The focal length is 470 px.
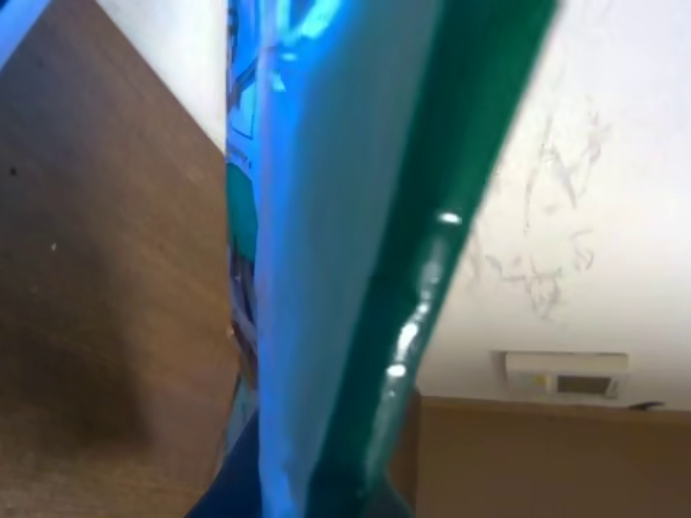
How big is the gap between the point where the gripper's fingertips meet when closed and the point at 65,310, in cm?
13.6

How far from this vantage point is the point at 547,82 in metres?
0.223

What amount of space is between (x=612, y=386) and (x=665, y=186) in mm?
365

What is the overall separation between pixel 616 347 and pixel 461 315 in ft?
0.519

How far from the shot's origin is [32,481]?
16.2 cm

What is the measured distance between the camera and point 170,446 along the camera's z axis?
9.17 inches

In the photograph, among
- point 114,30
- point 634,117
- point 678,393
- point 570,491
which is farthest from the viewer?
point 570,491

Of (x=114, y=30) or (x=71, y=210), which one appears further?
(x=114, y=30)

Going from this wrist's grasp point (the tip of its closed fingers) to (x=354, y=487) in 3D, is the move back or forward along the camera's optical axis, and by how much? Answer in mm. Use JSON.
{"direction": "back", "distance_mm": 33}

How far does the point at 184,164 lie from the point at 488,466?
643mm

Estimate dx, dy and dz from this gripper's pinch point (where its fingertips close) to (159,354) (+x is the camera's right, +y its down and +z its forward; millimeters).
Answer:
(-85, 14, 135)

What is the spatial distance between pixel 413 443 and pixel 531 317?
360mm

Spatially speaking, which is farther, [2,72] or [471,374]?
[471,374]

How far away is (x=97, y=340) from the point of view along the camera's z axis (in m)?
0.194

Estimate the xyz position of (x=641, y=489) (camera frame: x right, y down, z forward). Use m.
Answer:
(0.379, 0.298, 0.642)

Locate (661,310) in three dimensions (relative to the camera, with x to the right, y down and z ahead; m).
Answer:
(0.253, 0.041, 0.402)

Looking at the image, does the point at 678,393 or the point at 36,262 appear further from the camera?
the point at 678,393

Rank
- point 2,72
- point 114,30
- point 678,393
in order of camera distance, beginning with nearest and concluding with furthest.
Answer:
1. point 2,72
2. point 114,30
3. point 678,393

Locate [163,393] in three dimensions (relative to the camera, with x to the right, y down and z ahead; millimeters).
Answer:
(-93, 69, 231)

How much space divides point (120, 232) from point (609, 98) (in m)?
0.236

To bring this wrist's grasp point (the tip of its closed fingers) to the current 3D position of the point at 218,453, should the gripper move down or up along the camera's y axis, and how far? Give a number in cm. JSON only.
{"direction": "down", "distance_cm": 8.1}

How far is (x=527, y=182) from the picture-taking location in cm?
28.4

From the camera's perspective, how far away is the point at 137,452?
0.212m

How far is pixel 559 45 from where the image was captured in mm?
205

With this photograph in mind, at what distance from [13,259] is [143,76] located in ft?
0.389

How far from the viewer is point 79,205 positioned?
0.190 m

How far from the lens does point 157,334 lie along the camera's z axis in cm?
22.9
